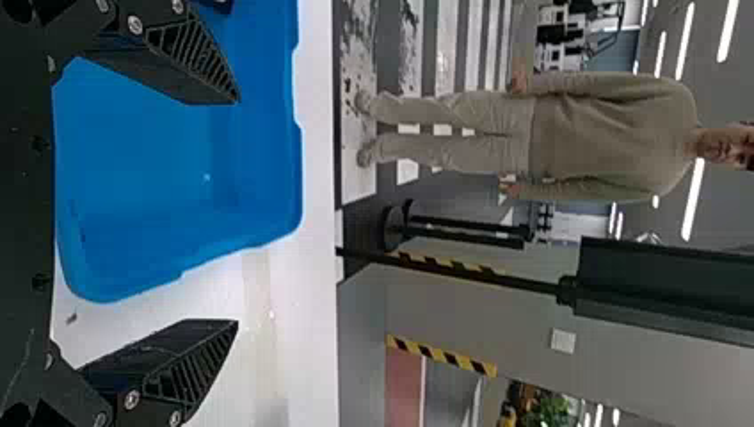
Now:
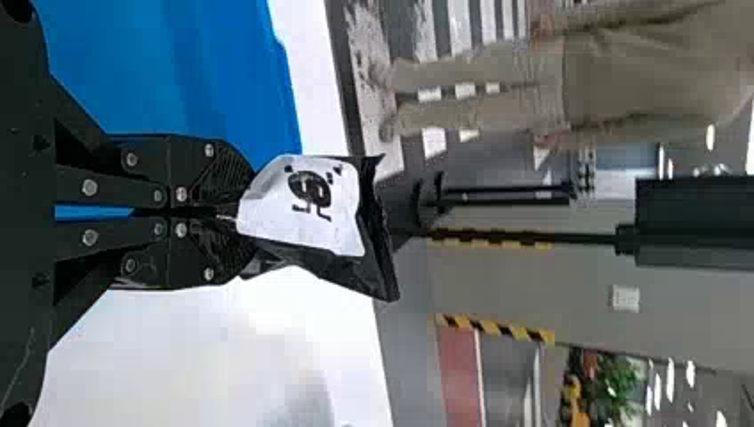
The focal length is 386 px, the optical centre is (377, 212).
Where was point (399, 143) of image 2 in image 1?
[374, 168]
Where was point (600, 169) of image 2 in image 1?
[558, 214]
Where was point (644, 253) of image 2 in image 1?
[581, 305]
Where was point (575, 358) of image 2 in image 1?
[514, 389]
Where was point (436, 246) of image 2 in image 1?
[396, 271]
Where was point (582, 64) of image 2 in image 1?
[548, 127]
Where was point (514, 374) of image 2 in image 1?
[456, 400]
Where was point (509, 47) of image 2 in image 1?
[487, 98]
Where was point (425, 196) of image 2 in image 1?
[393, 220]
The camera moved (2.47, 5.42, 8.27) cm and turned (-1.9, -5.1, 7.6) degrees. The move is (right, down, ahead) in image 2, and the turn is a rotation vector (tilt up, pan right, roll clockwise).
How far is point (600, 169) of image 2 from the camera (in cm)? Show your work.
In image 1: (558, 214)
Lens distortion: small
Without the rotation = (558, 214) rotated by (1.9, 5.1, -7.6) degrees = (600, 174)
Parallax in y = 174 - 169 = 5 px, too small to triangulate
Depth ≈ 991.9 cm
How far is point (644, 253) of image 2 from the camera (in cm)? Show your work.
In image 1: (581, 305)
Lens distortion: small
Without the rotation = (581, 305) rotated by (1.9, 5.1, -7.6) degrees = (636, 265)
Parallax in y = 265 - 253 = 12 px
Pixels from centre = 265 - 212 = 53 px
Depth = (focal length * move down - pixels from centre * move ahead) / parallax = (386 * 5.42 - 53 * 8.27) / 12 = (2092.12 - 438.31) / 12 = 1653.81 / 12 = 137.8 cm
